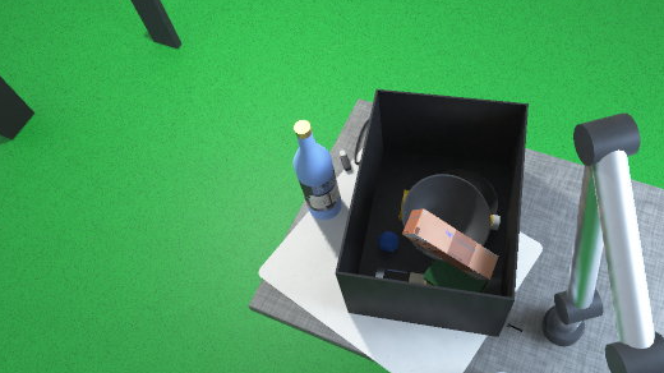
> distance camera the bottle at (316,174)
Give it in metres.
1.15 m.
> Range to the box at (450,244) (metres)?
1.00 m.
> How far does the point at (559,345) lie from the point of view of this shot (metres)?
1.11 m.
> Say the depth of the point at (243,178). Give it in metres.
2.18 m.
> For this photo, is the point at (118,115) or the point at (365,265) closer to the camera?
The point at (365,265).
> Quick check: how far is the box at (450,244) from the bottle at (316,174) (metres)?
0.30 m.
